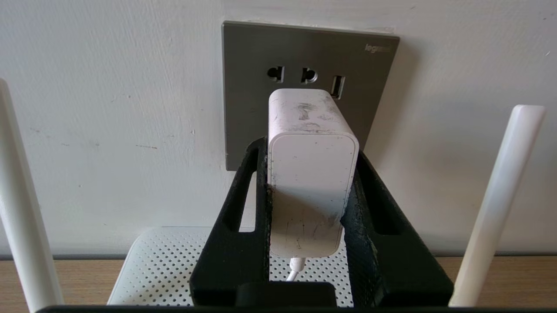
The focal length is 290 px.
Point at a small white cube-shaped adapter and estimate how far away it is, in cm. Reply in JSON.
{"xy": [314, 147], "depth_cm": 8.7}
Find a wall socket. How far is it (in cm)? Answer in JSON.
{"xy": [279, 57], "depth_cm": 14.2}
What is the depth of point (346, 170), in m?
0.091
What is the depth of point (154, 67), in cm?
15.1
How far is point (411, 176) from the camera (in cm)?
21.0
